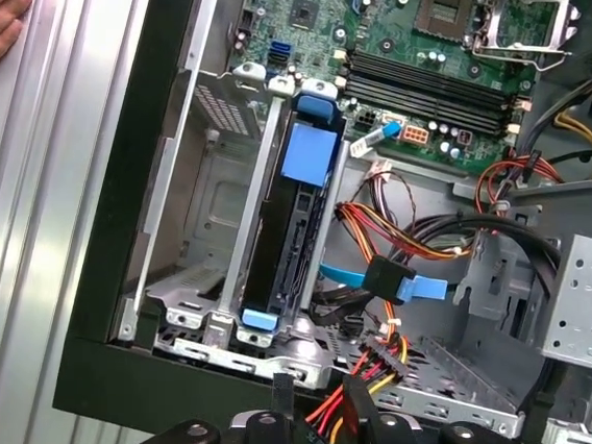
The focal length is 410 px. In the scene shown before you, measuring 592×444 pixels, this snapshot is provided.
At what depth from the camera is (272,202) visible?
203 millimetres

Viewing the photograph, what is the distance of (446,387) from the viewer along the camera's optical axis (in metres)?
0.24

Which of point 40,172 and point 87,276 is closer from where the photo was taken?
point 87,276

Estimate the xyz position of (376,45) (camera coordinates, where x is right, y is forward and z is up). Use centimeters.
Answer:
(6.6, 34.0, 14.4)

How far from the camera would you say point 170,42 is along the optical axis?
18.1cm

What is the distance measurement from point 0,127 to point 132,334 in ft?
0.90

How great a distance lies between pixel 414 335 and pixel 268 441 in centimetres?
28.6

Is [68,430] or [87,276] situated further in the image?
[68,430]

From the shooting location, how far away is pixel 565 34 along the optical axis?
317 millimetres

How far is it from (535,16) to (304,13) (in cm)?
18.9

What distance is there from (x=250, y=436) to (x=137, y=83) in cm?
15.1

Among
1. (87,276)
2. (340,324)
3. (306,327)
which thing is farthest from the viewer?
(340,324)

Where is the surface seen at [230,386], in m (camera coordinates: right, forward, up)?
(-0.029, 0.183, -0.074)

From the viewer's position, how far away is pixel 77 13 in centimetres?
35.1

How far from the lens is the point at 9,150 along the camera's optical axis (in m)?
0.35

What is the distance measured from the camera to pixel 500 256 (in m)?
0.30

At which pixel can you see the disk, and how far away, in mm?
[292, 230], 203 mm

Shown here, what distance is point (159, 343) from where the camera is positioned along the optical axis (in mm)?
189
